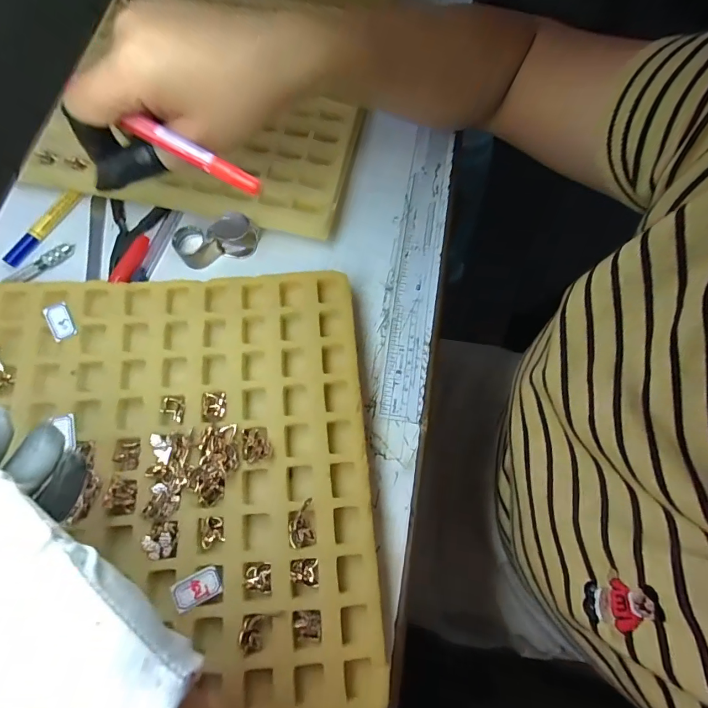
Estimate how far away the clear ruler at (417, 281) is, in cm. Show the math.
Edge pixels: (426, 169), (397, 419)
Actual size ≈ 19.2 cm
Apparent size = √((426 - 397)² + (419 - 169)²) = 252 px
Focal length ≈ 420 px
Depth = focal length × actual size / apparent size = 420 × 19.2 / 252 = 32.0 cm
